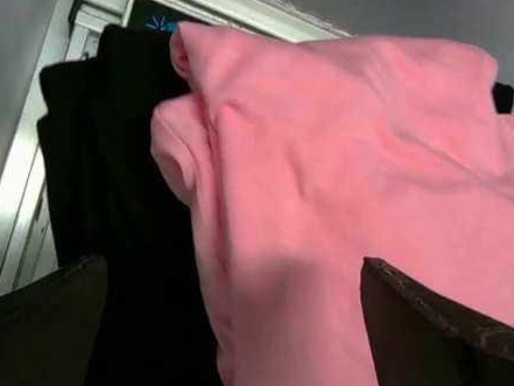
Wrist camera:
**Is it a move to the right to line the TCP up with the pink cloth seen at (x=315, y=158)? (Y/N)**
Y

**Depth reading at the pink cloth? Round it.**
0.18 m

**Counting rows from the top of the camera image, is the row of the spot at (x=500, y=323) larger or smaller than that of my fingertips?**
larger

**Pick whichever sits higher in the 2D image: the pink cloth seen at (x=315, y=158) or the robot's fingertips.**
the pink cloth seen at (x=315, y=158)

